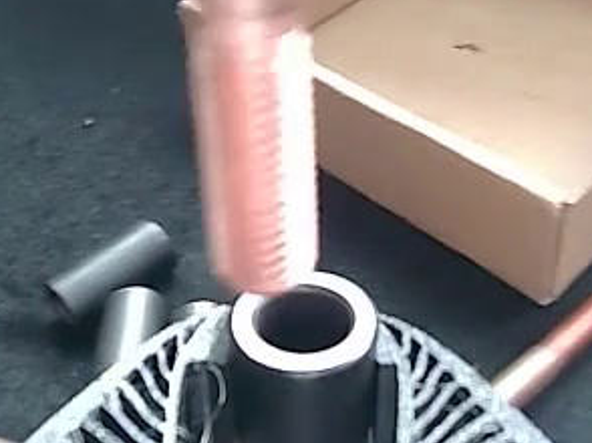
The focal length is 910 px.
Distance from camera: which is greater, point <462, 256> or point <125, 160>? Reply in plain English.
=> Point <125, 160> is farther.
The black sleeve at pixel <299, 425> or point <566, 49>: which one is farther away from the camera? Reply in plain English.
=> That would be point <566, 49>.
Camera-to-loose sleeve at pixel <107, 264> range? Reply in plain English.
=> The camera is 26.0 centimetres from the loose sleeve at pixel <107, 264>.
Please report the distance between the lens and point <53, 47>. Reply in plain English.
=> It's roughly 37.1 centimetres from the lens.
